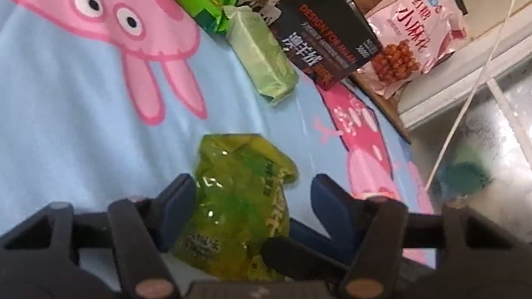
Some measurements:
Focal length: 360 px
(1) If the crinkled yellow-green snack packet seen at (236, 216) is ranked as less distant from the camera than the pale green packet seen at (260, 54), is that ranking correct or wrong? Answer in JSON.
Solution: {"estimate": "correct"}
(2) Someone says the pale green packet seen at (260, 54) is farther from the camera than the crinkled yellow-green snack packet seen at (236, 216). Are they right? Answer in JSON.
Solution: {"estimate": "yes"}
